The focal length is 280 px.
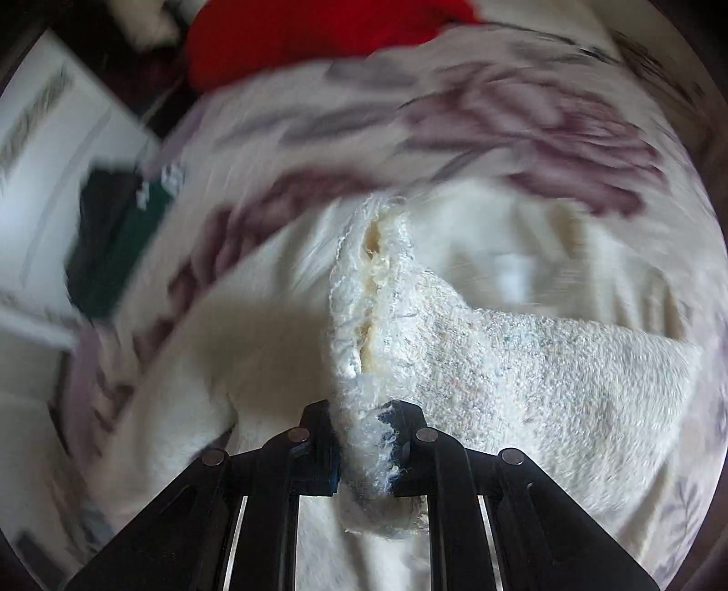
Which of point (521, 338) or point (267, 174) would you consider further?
point (267, 174)

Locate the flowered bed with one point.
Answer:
(523, 113)

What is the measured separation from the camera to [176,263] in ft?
1.231

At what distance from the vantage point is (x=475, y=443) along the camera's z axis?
0.138 m

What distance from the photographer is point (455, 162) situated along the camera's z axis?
0.320m

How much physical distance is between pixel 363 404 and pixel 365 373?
0.013m

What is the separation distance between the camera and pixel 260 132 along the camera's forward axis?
42.7 centimetres

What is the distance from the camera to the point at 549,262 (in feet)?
0.763

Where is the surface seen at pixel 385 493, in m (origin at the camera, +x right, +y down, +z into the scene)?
(0.006, 0.057, 0.073)

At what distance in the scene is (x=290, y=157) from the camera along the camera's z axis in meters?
0.383

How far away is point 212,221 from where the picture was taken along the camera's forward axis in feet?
1.248

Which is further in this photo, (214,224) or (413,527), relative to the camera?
(214,224)

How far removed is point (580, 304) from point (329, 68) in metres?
0.664

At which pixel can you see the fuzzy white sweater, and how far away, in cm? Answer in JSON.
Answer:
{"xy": [523, 363], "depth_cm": 16.9}

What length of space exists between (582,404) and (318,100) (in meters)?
0.595

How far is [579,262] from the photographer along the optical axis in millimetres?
221

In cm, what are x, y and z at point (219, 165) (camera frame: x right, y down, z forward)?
(-26.9, -26.4, 42.5)

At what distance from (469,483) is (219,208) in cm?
46.1

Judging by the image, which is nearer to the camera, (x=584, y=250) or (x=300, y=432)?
(x=300, y=432)
